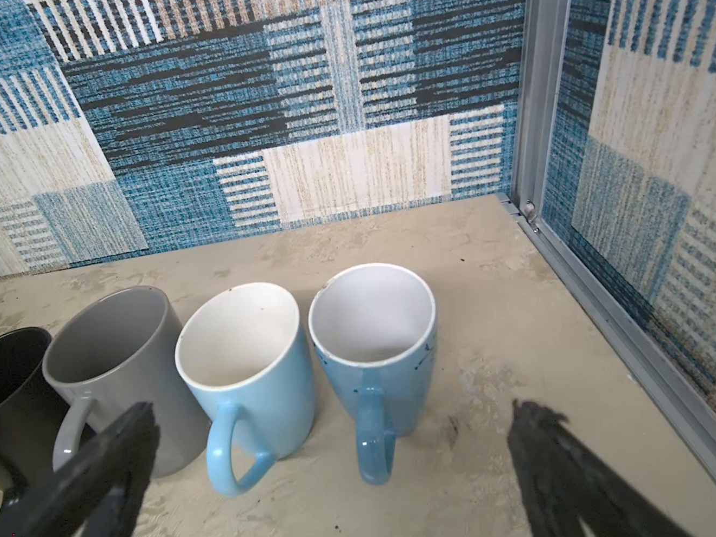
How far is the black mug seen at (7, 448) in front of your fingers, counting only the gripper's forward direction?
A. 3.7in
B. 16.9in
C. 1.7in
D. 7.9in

A

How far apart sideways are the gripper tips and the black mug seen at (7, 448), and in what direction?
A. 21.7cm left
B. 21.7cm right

A

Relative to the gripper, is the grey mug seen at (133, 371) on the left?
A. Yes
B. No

A

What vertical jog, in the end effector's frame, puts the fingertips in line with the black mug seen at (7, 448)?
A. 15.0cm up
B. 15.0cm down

B

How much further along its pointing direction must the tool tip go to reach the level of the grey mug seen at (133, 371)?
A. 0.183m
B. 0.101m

B

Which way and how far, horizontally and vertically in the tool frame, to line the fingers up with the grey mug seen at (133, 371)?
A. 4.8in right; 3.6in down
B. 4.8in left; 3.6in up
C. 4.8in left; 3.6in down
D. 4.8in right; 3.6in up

C

